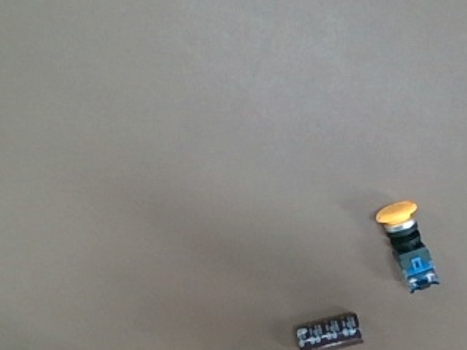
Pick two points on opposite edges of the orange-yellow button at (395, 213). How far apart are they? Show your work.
Real size ≈ 3.7 cm
Endpoints: (376, 218), (416, 208)
Apparent size = √((416 − 376)² + (218 − 208)²) = 41 px
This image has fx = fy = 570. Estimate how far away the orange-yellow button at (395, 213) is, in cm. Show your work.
Depth = focal length × real size ÷ apparent size = 570 × 3.7 ÷ 41 = 51.4 cm
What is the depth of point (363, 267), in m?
0.557
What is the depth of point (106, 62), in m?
0.544
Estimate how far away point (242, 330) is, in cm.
57.1
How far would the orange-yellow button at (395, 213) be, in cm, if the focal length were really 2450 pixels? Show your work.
Depth = focal length × real size ÷ apparent size = 2450 × 3.7 ÷ 41 = 221.1 cm
